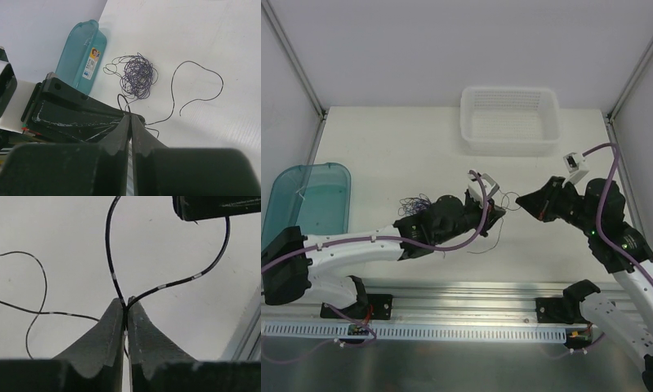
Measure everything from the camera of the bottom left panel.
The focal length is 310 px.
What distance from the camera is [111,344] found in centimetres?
9.0

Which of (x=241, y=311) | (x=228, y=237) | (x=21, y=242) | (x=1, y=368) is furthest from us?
(x=228, y=237)

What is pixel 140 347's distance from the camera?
87 mm

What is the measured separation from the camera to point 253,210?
99 mm

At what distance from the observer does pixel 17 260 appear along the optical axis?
0.379 m

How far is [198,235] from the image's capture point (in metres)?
0.459

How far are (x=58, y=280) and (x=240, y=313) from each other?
0.246m

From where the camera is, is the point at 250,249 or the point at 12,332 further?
the point at 250,249

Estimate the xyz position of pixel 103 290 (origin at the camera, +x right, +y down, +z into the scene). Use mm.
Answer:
(-37, -3, 388)

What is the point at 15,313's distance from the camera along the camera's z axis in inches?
13.91

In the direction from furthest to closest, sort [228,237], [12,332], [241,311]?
[228,237] → [241,311] → [12,332]

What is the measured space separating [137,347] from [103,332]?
16 mm

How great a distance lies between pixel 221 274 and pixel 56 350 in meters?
0.250

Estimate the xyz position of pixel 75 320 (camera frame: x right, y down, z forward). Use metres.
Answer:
(-0.068, 0.032, 0.365)

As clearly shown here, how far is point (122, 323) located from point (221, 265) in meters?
0.357

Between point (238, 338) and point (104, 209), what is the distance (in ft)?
0.852

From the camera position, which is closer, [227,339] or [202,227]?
[227,339]

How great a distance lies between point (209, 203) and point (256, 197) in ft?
0.050

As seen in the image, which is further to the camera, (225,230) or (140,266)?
(225,230)

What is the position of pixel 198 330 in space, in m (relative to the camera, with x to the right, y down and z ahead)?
(0.085, 0.048, 0.396)

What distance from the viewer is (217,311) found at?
41.3 cm

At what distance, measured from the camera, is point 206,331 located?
398mm

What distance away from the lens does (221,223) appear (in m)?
0.478
